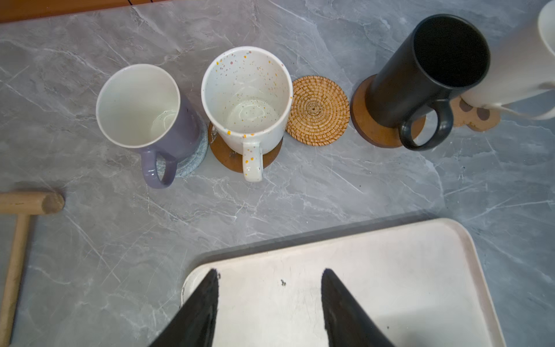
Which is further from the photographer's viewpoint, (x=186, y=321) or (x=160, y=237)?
(x=160, y=237)

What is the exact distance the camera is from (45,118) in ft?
0.971

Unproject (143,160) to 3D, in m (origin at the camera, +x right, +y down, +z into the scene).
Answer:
(-0.133, -0.010, 0.202)

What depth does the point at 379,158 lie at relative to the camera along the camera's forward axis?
0.947ft

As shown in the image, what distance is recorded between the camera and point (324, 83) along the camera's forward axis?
0.304 meters

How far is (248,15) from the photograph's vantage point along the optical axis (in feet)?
1.087

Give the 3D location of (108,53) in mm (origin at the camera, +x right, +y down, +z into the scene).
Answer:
(-266, -177, 316)

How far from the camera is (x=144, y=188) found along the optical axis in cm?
27.8

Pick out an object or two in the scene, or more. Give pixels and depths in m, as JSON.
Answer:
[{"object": "black cup", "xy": [427, 75], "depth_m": 0.191}, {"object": "rattan coaster", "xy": [318, 110], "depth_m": 0.296}, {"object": "lavender cup", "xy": [143, 120], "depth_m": 0.265}, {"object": "grey woven coaster", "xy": [192, 162], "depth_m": 0.279}, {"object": "speckled cup", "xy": [246, 99], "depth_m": 0.277}, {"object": "glossy brown coaster", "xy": [221, 153], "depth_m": 0.277}]

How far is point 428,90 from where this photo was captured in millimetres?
200

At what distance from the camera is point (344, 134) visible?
29.5cm

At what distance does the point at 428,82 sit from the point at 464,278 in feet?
0.804

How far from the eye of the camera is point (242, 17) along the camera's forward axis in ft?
1.083

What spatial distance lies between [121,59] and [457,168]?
0.543 m

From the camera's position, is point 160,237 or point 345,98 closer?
point 160,237

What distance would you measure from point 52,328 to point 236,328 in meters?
0.234

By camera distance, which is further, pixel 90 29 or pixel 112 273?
pixel 90 29

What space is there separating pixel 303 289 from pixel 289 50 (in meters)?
0.337
